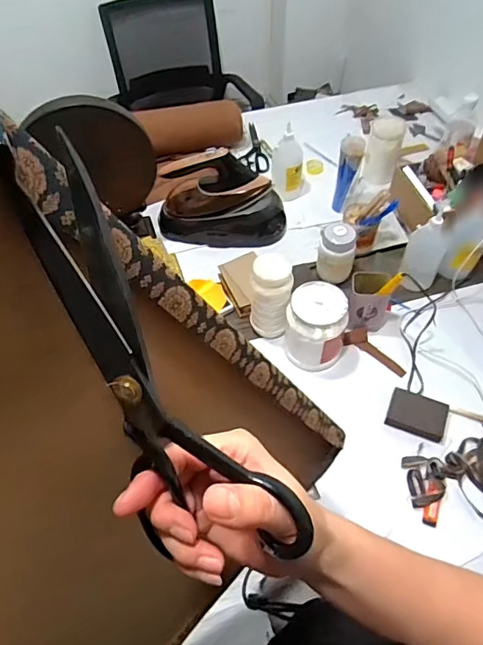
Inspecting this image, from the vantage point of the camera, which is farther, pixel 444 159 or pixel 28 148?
pixel 444 159

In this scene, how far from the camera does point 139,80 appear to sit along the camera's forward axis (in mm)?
1927

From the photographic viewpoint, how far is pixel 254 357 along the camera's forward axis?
0.345 metres

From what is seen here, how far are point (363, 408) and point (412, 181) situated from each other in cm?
57.4

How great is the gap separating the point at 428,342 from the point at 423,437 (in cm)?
20.9

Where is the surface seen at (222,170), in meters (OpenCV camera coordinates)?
(-0.041, -0.336, 1.042)

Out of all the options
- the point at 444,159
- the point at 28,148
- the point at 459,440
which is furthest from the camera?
the point at 444,159

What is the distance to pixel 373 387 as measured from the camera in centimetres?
88.7

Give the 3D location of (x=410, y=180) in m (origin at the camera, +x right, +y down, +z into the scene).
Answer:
(0.397, -0.334, 1.107)

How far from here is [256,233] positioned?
1103 mm

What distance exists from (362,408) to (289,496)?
645 millimetres

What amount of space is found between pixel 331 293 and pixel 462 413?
32.0 centimetres

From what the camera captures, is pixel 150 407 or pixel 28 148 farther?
pixel 150 407

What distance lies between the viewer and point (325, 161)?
1.329m

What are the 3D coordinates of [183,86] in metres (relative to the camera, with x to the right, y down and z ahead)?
(-0.251, -1.016, 2.029)

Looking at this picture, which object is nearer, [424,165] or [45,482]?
[45,482]

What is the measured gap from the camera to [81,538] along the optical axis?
1.514 ft

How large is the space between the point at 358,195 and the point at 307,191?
0.434 ft

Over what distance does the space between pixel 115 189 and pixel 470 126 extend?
0.836m

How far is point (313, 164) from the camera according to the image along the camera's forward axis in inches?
52.27

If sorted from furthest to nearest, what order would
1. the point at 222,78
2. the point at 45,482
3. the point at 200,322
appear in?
1. the point at 222,78
2. the point at 45,482
3. the point at 200,322

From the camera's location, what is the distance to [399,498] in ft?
2.516

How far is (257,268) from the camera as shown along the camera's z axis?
0.855 m
